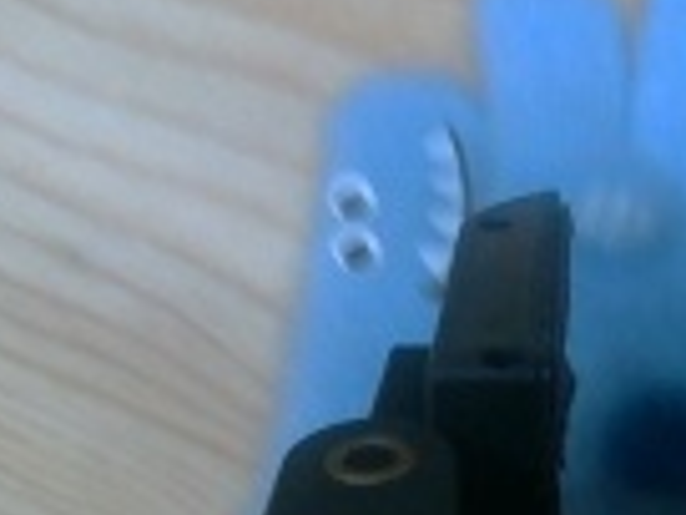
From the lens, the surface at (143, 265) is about 5 in away.
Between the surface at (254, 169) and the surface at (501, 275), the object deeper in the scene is the surface at (254, 169).
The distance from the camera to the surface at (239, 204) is 5 in.
